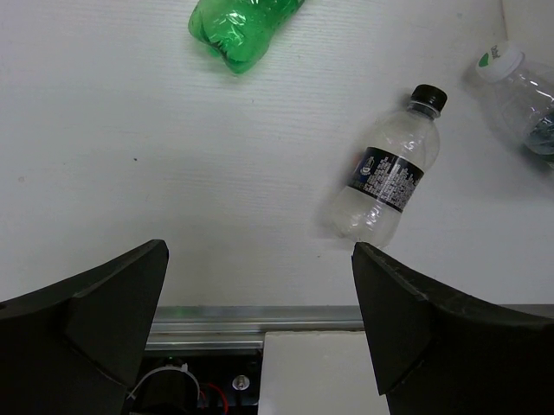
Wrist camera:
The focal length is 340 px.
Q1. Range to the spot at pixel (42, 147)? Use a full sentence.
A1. In this image, the depth of the spot at pixel (42, 147) is roughly 29.8 cm.

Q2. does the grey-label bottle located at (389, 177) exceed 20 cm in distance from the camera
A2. yes

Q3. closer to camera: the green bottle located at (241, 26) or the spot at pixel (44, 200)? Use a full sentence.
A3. Looking at the green bottle located at (241, 26) and the spot at pixel (44, 200), what sits nearer the lens is the green bottle located at (241, 26).

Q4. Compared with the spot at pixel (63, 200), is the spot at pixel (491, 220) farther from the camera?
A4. yes

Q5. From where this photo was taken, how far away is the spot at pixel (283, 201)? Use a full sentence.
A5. Measured from the camera, the spot at pixel (283, 201) is 34.0 cm away.

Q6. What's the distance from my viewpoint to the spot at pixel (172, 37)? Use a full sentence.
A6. The z-distance from the camera to the spot at pixel (172, 37) is 28.9 cm.

